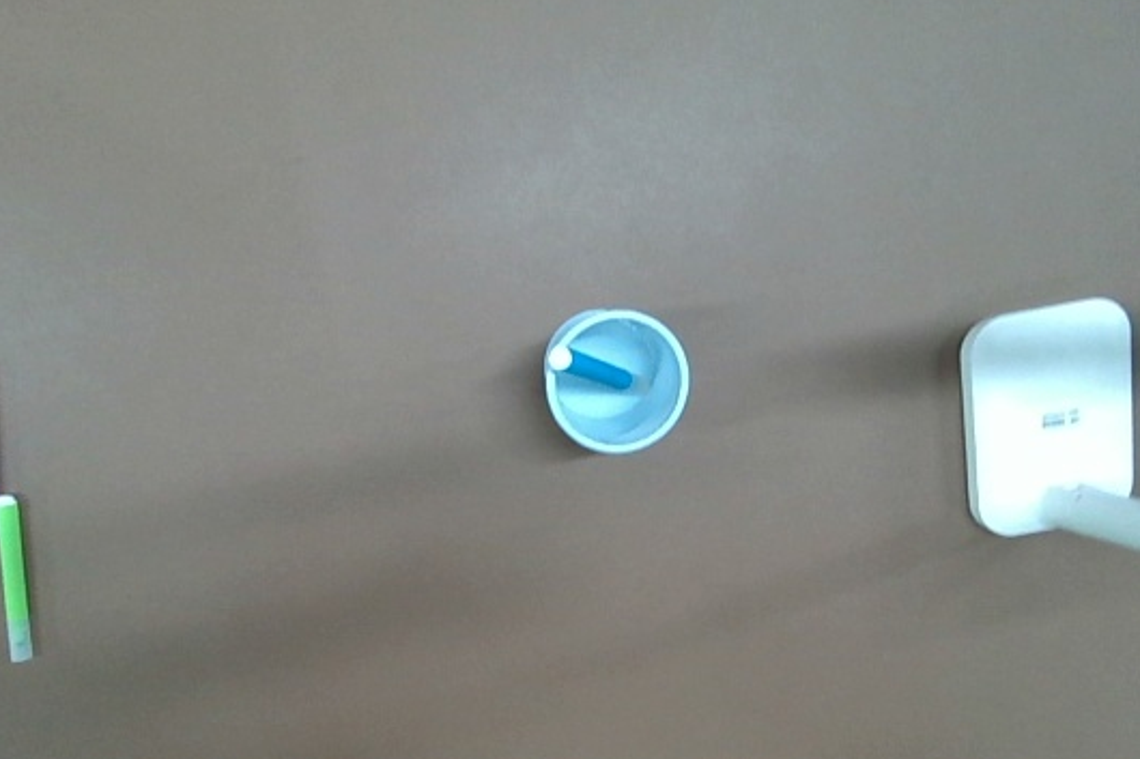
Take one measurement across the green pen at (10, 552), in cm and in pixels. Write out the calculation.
Real span ≈ 13.4 cm
Endpoints: (5, 494), (22, 661)
Span in the image = sqrt((22 - 5)^2 + (661 - 494)^2) = 168 px
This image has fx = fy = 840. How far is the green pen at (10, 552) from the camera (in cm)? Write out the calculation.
Distance = focal length * real span / span in the image = 840 * 13.4 / 168 = 67.0 cm
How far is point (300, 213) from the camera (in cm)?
58.9
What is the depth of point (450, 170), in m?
0.585
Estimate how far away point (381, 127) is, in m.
0.578
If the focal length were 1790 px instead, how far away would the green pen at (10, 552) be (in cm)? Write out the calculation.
Distance = focal length * real span / span in the image = 1790 * 13.4 / 168 = 142.8 cm
